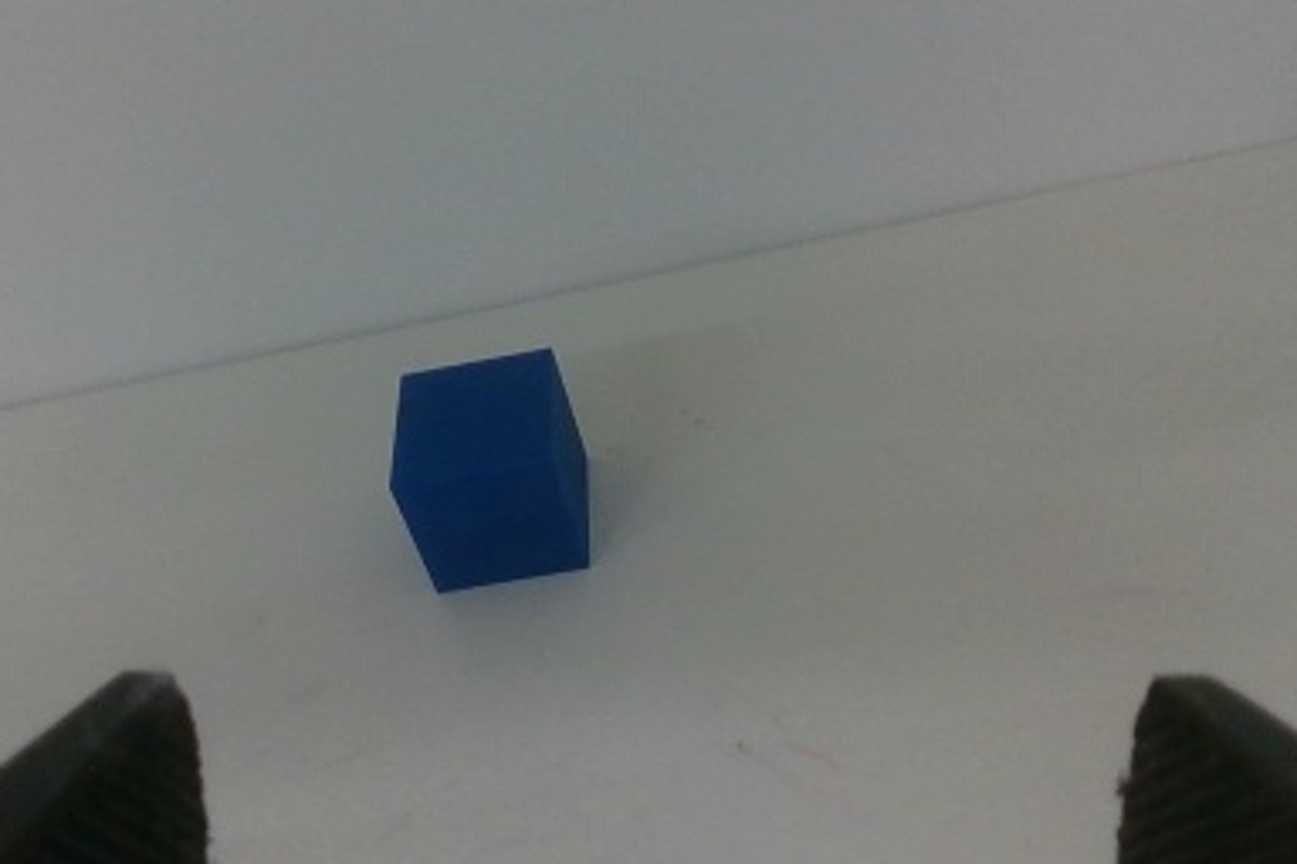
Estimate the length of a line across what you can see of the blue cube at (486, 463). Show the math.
Actual size ≈ 7.1 cm
Edge pixels: (468, 363), (507, 579)
Apparent size = √((507 - 468)² + (579 - 363)²) = 219 px
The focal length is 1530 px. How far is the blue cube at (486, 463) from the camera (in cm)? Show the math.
Depth = focal length · actual size / apparent size = 1530 · 7.1 / 219 = 49.6 cm
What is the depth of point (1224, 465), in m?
0.47
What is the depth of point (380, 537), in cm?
52.5
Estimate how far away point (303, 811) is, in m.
0.45
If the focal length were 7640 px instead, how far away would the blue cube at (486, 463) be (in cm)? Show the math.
Depth = focal length · actual size / apparent size = 7640 · 7.1 / 219 = 247.7 cm
